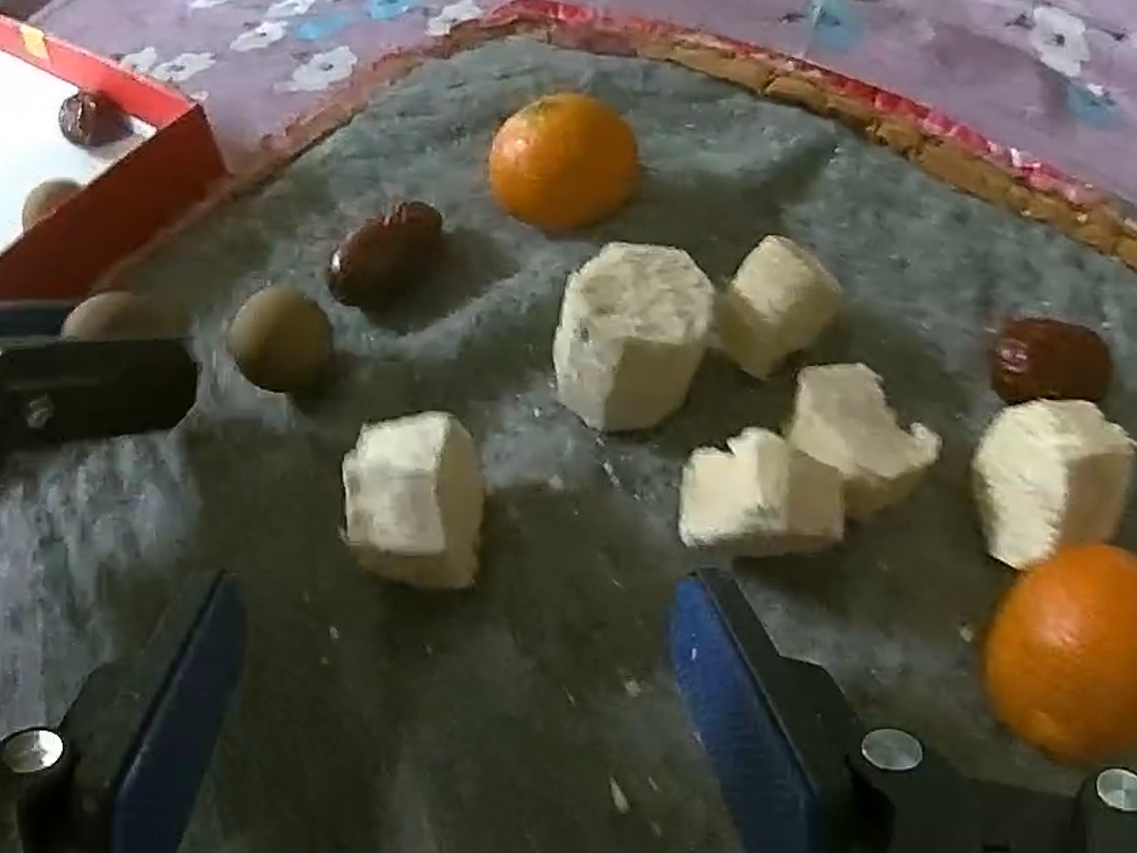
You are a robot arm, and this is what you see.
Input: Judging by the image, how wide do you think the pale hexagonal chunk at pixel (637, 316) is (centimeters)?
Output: 2.6
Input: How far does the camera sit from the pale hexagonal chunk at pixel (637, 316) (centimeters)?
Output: 14.1
